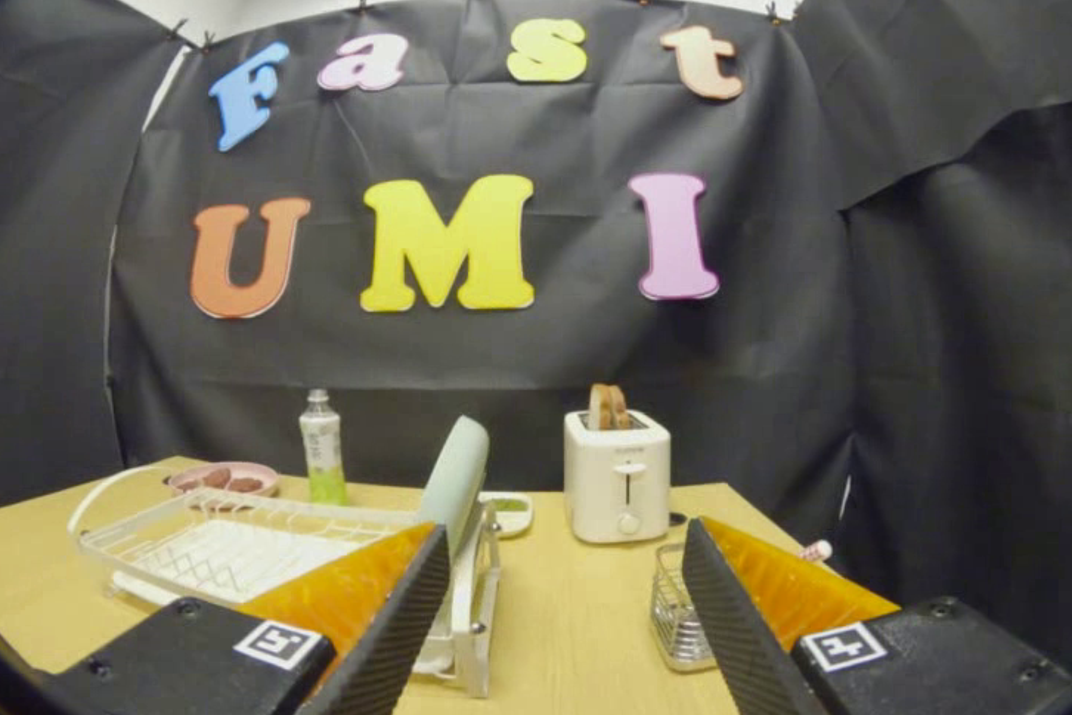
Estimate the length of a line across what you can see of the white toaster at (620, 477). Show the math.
True size: about 12.8 cm
Edges: (564, 477), (669, 477)
Apparent size = 669 - 564 = 105 px
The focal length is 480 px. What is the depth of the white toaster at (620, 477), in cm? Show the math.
Distance = focal length * true size / apparent size = 480 * 12.8 / 105 = 58.5 cm
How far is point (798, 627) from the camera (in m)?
0.076
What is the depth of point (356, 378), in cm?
85.9
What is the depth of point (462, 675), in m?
0.239
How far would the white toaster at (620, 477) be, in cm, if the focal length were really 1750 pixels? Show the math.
Distance = focal length * true size / apparent size = 1750 * 12.8 / 105 = 213.3 cm
